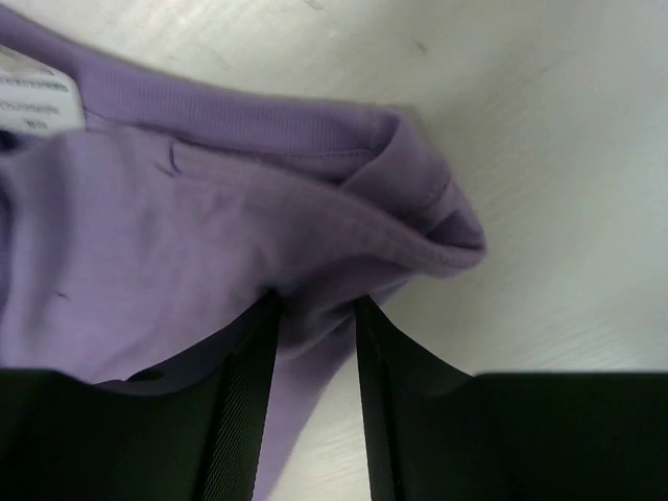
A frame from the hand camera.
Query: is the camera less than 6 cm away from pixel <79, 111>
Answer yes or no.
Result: No
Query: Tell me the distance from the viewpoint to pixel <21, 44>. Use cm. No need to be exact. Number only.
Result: 11
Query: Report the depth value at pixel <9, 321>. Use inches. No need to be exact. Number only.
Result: 7
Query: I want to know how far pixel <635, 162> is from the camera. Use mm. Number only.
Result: 116
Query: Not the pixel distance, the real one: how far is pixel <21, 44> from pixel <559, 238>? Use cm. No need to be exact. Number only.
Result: 16
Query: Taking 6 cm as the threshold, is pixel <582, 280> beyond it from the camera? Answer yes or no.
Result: Yes
